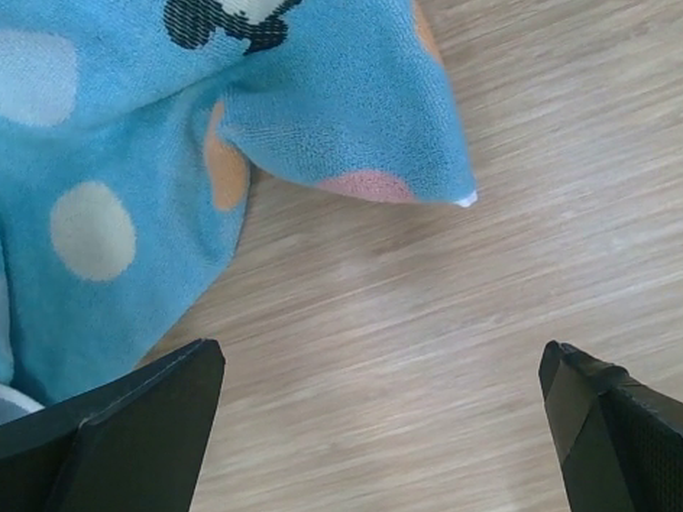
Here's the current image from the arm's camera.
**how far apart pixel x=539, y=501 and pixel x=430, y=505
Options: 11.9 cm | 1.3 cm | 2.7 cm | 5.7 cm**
5.7 cm

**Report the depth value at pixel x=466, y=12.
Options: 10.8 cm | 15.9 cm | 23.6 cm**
23.6 cm

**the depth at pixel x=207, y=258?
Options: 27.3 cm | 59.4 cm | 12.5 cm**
27.3 cm

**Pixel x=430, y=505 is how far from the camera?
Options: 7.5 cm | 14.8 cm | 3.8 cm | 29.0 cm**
29.0 cm

